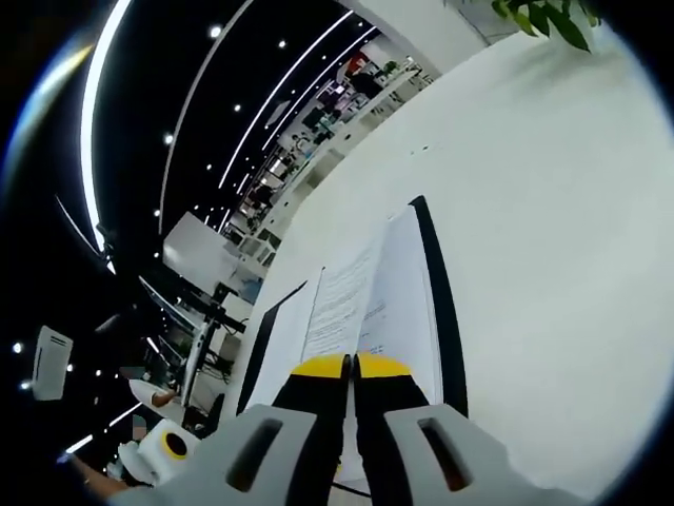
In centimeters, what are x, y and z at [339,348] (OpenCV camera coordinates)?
(-0.6, 9.4, 22.1)

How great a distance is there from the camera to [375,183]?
1.459 feet

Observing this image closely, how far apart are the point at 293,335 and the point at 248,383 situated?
0.698 feet

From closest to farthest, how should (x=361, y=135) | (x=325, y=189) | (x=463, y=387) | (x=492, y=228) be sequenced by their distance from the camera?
(x=463, y=387), (x=492, y=228), (x=325, y=189), (x=361, y=135)

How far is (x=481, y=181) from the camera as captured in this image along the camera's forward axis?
0.647 feet

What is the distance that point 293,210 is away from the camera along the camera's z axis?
2.65 metres

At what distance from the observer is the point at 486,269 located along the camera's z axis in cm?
14.9

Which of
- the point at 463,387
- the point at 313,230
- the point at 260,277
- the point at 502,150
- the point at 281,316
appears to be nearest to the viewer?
the point at 463,387

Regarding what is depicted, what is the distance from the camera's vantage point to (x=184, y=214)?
4098mm

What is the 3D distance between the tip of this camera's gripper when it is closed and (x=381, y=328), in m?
0.07

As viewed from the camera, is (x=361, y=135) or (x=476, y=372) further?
(x=361, y=135)

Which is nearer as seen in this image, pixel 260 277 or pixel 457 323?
pixel 457 323

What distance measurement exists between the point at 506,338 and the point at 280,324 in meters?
0.40

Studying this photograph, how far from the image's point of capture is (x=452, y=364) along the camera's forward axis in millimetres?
127

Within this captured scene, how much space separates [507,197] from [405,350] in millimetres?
163

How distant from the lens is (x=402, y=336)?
0.551 feet

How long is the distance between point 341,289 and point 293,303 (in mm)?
171

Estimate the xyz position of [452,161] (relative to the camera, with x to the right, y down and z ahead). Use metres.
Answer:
(0.147, -0.134, 0.261)

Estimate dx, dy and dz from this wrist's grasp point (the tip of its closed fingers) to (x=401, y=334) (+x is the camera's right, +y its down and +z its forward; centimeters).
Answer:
(4.2, 0.0, 4.5)

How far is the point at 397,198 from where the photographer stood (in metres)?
0.33

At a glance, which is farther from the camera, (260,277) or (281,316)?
(260,277)

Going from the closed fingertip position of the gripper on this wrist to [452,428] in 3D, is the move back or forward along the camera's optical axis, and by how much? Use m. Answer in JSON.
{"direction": "back", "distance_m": 0.079}

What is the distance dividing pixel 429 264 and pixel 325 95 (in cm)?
520.3

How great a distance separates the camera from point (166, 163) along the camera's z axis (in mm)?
2320

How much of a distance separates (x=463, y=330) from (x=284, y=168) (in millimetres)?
6217

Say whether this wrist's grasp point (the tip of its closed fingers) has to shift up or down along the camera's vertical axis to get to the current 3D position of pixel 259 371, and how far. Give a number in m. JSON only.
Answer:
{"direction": "down", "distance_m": 0.166}

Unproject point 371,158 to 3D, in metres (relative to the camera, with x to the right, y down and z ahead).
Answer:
(0.073, -0.288, 0.591)
